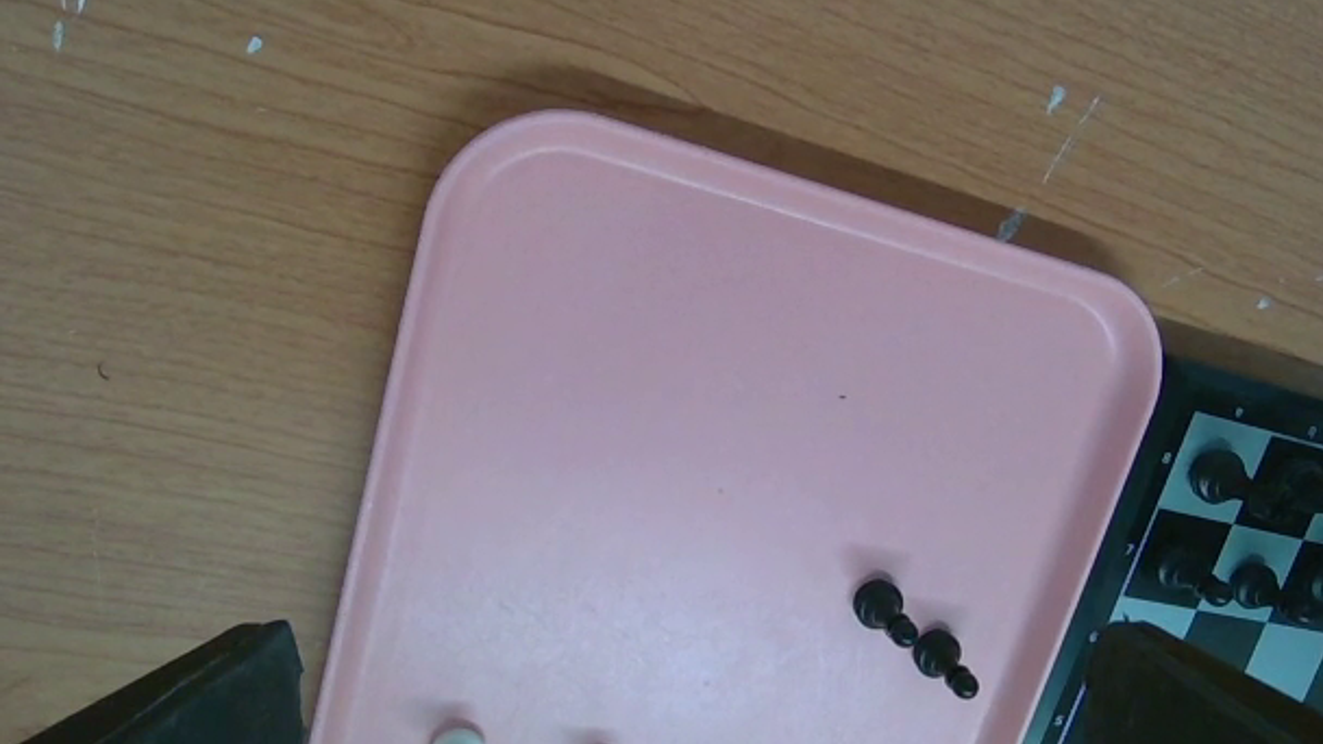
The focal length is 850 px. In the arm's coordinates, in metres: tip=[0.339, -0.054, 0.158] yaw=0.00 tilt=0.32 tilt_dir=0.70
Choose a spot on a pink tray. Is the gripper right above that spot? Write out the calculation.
Pink tray: pixel (703, 388)
Going straight down, the gripper lands at: (566, 380)
Error right in the image ~ 0.038 m
Error up in the image ~ -0.005 m
Image right, in the arm's axes = (cos(yaw), sin(yaw)) = (cos(0.00), sin(0.00)) = (1.000, 0.000)
Image up, in the arm's axes = (-sin(yaw), cos(yaw)) = (0.000, 1.000)
Move = error right * image right + error up * image up = 0.038 * (1.000, 0.000) + (-0.005) * (0.000, 1.000) = (0.038, -0.005) m
New position = tip + move = (0.339, -0.054) + (0.038, -0.005) = (0.377, -0.059) m
Length of the move = sqrt(0.038**2 + (-0.005)**2) = 0.038 m
Lined up (within 0.02 m)? 0.038 >= 0.02, so no
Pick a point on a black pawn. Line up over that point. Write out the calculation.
Black pawn: pixel (878, 603)
Going straight down, the gripper lands at: (566, 380)
Error right in the image ~ 0.093 m
Error up in the image ~ -0.076 m
Image right, in the arm's axes = (cos(yaw), sin(yaw)) = (cos(0.00), sin(0.00)) = (1.000, 0.000)
Image up, in the arm's axes = (-sin(yaw), cos(yaw)) = (0.000, 1.000)
Move = error right * image right + error up * image up = 0.093 * (1.000, 0.000) + (-0.076) * (0.000, 1.000) = (0.093, -0.076) m
New position = tip + move = (0.339, -0.054) + (0.093, -0.076) = (0.432, -0.130) m
Length of the move = sqrt(0.093**2 + (-0.076)**2) = 0.120 m
Lined up before moving (within 0.02 m)? 0.120 >= 0.02, so no
